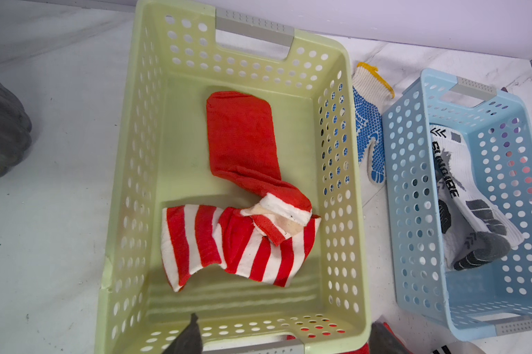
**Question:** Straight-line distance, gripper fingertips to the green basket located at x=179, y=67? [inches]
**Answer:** Looks like 11.6 in.

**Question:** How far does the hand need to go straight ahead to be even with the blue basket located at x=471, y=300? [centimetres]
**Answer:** About 18.7 cm, forward only.

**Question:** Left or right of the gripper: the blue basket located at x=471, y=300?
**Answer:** It's right for the blue basket located at x=471, y=300.

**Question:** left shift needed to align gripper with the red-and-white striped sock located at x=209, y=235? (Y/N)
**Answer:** Y

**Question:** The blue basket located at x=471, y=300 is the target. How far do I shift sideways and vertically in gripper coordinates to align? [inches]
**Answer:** The sideways and vertical offset from the gripper's axis to the blue basket located at x=471, y=300 is 10.7 in to the right and 7.4 in down.

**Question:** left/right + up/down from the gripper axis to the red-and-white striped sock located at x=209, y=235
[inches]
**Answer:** It's 2.9 in to the left and 1.3 in down in the gripper's frame.

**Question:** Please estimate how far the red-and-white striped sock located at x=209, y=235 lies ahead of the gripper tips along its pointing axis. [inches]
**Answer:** Around 4.7 in to go.

